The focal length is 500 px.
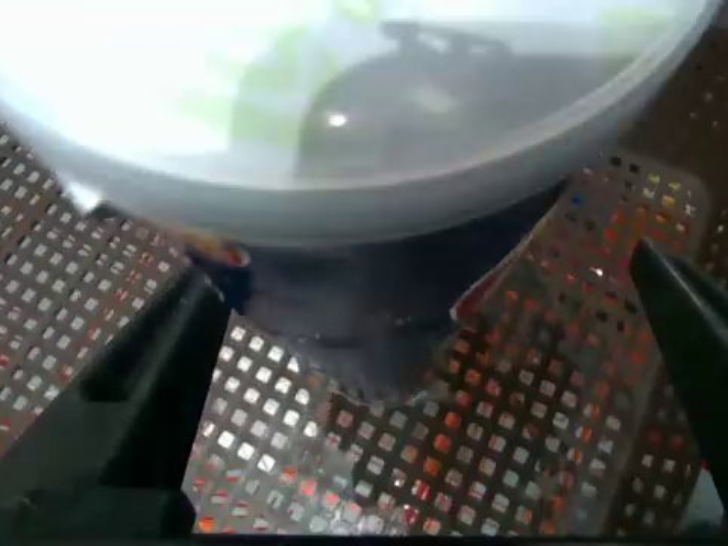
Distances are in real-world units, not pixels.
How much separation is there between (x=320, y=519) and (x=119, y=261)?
16.9 centimetres

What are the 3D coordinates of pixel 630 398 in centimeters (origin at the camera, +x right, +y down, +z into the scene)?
(13.0, 6.1, 23.2)

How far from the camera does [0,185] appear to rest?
0.287 m

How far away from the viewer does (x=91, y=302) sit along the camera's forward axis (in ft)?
0.889

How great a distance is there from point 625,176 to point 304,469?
0.222 metres

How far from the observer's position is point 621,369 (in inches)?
9.28

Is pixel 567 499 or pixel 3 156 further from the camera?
pixel 3 156

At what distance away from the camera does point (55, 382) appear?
0.856 ft

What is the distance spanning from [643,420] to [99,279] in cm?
28.6

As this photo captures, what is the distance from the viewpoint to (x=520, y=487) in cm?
22.8

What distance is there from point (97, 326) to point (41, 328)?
0.099 ft

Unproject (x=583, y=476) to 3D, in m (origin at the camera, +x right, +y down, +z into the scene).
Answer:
(0.104, 0.096, 0.226)

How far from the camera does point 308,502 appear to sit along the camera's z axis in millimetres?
236

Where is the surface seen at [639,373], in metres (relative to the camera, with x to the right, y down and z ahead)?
(0.135, 0.050, 0.234)

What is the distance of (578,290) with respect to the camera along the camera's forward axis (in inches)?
9.68

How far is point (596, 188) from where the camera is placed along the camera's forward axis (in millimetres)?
255

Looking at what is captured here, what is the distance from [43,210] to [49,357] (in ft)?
0.264

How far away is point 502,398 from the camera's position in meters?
0.238

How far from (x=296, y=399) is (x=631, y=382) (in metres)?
0.164
